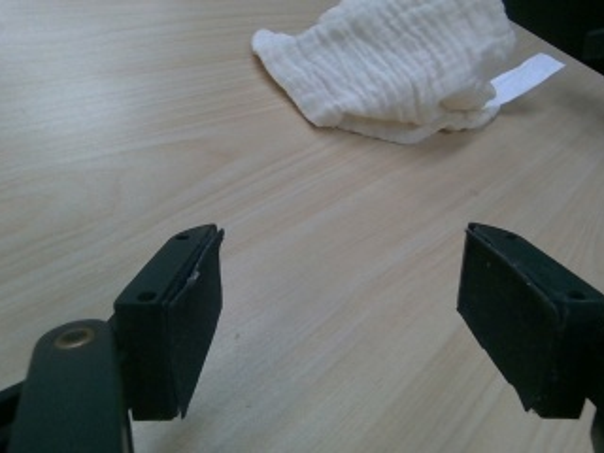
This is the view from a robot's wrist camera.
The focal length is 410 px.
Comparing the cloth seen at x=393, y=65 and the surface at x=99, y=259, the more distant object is the cloth seen at x=393, y=65.
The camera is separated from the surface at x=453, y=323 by 18.4 centimeters.
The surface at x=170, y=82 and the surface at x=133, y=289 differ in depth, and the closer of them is the surface at x=133, y=289.
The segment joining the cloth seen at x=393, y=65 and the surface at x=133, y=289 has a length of 23.7 centimeters.
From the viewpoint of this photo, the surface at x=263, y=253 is 17.9 centimeters away.
